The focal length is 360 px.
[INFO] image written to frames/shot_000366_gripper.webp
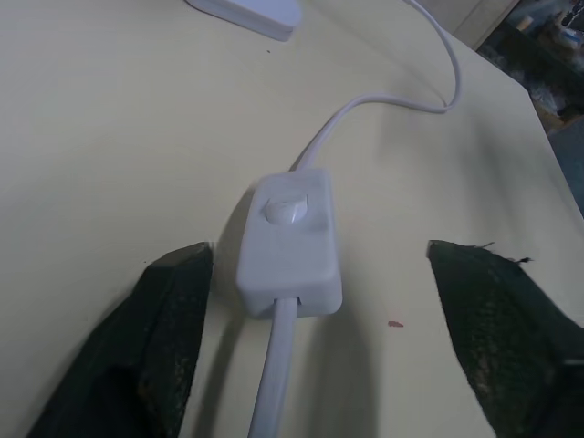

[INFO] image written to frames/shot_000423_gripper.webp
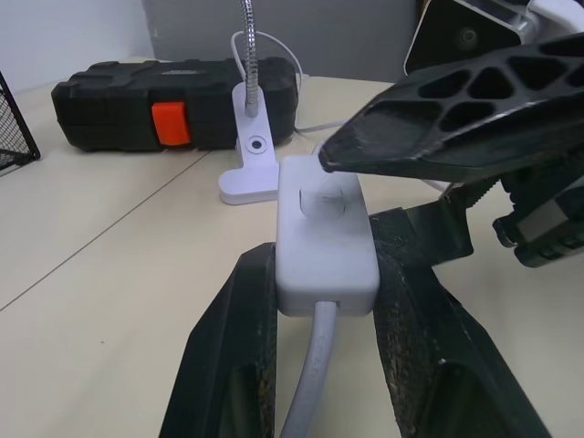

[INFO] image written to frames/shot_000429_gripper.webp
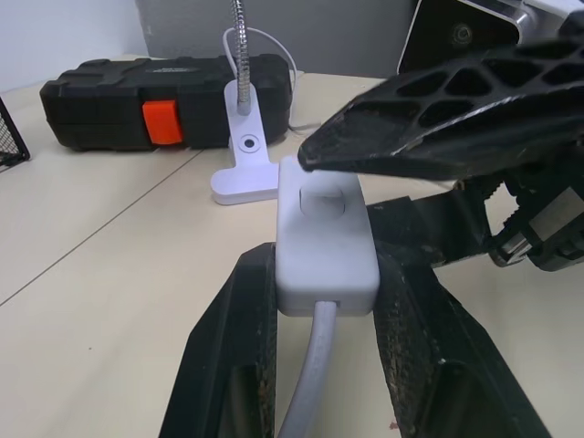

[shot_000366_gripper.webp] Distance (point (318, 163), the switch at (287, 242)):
7.4 centimetres
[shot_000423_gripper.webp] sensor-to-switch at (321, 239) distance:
8.5 centimetres
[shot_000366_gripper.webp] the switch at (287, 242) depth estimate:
9.6 centimetres
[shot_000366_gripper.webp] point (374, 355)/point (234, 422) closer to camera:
Point (234, 422)
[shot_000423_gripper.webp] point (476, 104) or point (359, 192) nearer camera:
Point (476, 104)
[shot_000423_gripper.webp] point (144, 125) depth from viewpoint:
35.2 centimetres
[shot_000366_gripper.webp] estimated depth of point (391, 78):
27.7 centimetres
